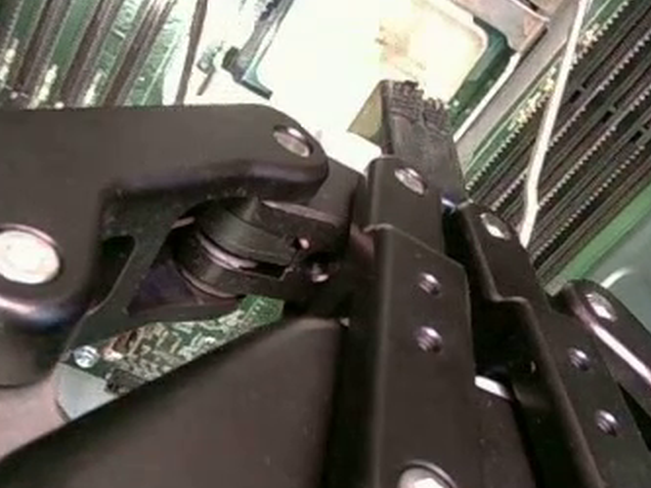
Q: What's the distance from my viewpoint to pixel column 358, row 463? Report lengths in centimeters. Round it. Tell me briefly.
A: Relative to the camera, pixel column 358, row 463 sits at a depth of 7 centimeters.
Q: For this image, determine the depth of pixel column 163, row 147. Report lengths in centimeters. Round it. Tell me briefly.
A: From where the picture was taken, pixel column 163, row 147 is about 10 centimeters away.
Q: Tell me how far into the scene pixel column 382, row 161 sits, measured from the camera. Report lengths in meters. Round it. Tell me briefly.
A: From where the picture was taken, pixel column 382, row 161 is about 0.13 meters away.
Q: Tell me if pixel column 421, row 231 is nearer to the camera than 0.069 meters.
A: No.
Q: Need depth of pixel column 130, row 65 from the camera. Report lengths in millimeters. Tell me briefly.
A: The camera is separated from pixel column 130, row 65 by 189 millimeters.
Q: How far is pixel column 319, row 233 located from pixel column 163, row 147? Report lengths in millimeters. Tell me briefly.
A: The Euclidean distance from pixel column 319, row 233 to pixel column 163, row 147 measures 30 millimeters.
